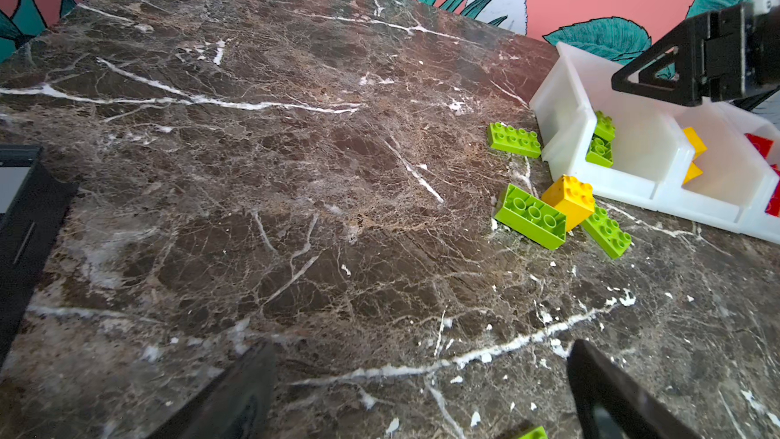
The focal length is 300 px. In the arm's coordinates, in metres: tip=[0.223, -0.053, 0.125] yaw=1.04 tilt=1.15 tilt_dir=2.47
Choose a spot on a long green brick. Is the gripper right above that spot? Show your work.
Long green brick: pixel (603, 228)
Going straight down, the gripper lands at: (359, 396)
Gap right in the picture: about 0.235 m
Gap up in the picture: about 0.137 m
Picture right, in the arm's axes = (cos(yaw), sin(yaw)) = (cos(1.04), sin(1.04)) = (0.506, 0.862)
Picture up, in the arm's axes = (-sin(yaw), cos(yaw)) = (-0.862, 0.506)
Move = gap right * picture right + gap up * picture up = 0.235 * (0.506, 0.862) + 0.137 * (-0.862, 0.506) = (0.001, 0.272) m
Target = tip + move = (0.223, -0.053) + (0.001, 0.272) = (0.224, 0.219) m
Distance to move = sqrt(0.001^2 + 0.272^2) = 0.272 m
Lined up (within 0.02 m)? 0.272 >= 0.02, so no
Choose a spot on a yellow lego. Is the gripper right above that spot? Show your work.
Yellow lego: pixel (567, 195)
Going straight down, the gripper lands at: (359, 396)
Gap right in the picture: about 0.174 m
Gap up in the picture: about 0.148 m
Picture right, in the arm's axes = (cos(yaw), sin(yaw)) = (cos(1.04), sin(1.04)) = (0.506, 0.862)
Picture up, in the arm's axes = (-sin(yaw), cos(yaw)) = (-0.862, 0.506)
Move = gap right * picture right + gap up * picture up = 0.174 * (0.506, 0.862) + 0.148 * (-0.862, 0.506) = (-0.040, 0.225) m
Target = tip + move = (0.223, -0.053) + (-0.040, 0.225) = (0.183, 0.172) m
Distance to move = sqrt((-0.040)^2 + 0.225^2) = 0.229 m
Lined up (within 0.02 m)? 0.229 >= 0.02, so no
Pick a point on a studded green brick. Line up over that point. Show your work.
Studded green brick: pixel (508, 139)
Going straight down, the gripper lands at: (359, 396)
Gap right in the picture: about 0.146 m
Gap up in the picture: about 0.235 m
Picture right, in the arm's axes = (cos(yaw), sin(yaw)) = (cos(1.04), sin(1.04)) = (0.506, 0.862)
Picture up, in the arm's axes = (-sin(yaw), cos(yaw)) = (-0.862, 0.506)
Move = gap right * picture right + gap up * picture up = 0.146 * (0.506, 0.862) + 0.235 * (-0.862, 0.506) = (-0.129, 0.245) m
Target = tip + move = (0.223, -0.053) + (-0.129, 0.245) = (0.094, 0.192) m
Distance to move = sqrt((-0.129)^2 + 0.245^2) = 0.277 m
Already lined up (within 0.02 m)? 0.277 >= 0.02, so no
